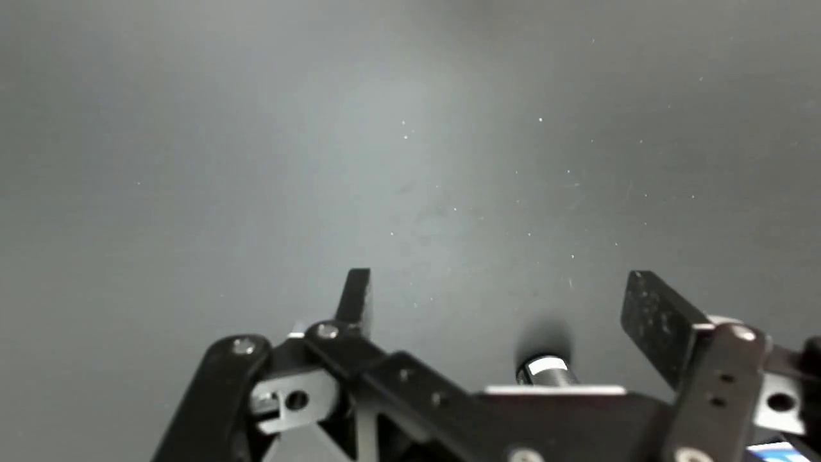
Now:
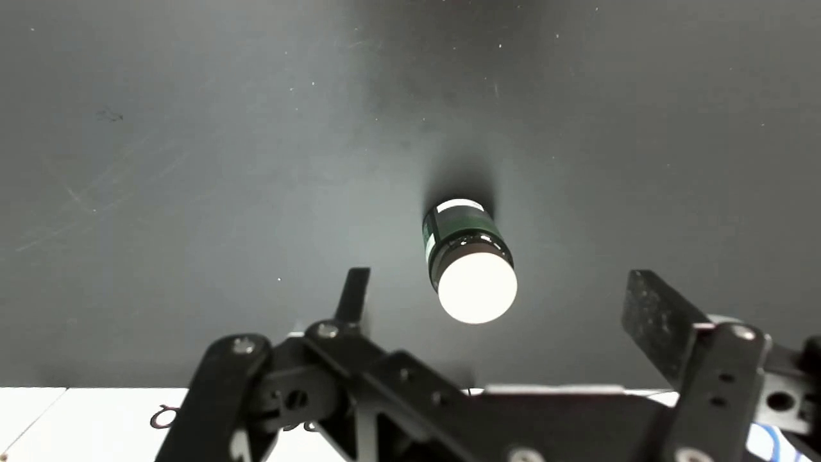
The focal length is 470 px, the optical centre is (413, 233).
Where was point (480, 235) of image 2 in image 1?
hidden
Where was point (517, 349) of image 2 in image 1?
hidden
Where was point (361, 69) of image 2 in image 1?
[469, 283]
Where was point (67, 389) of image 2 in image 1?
out of view
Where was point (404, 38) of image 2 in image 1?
[501, 259]
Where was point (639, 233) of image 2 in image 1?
hidden
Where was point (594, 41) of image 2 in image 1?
[646, 240]
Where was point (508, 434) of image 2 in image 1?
on the gripper
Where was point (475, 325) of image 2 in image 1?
hidden
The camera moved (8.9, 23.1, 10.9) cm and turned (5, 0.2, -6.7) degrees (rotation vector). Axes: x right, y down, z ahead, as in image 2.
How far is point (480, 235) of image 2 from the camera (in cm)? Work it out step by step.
In image 1: hidden, so can't triangulate
Depth ≈ 33.8 cm
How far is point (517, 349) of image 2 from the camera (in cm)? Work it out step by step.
In image 1: hidden, so can't triangulate
Depth ≈ 48.7 cm
